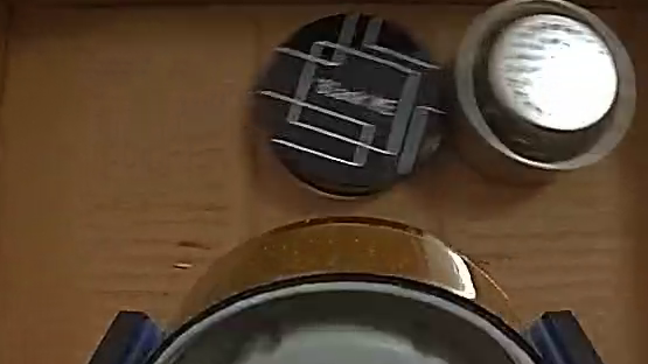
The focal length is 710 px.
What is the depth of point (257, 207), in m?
0.29
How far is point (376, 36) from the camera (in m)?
0.29
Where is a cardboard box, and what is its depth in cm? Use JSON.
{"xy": [54, 148], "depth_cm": 29.2}
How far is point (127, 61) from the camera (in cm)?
30.2
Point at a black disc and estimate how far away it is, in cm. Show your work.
Position in the image: (346, 102)
Opposite edges: (281, 163), (419, 46)
Span in pixels = √((419 - 281)² + (163 - 46)²) = 181 px
Real span ≈ 7.4 cm
Depth = focal length · real span / span in pixels = 710 · 7.4 / 181 = 29.0 cm
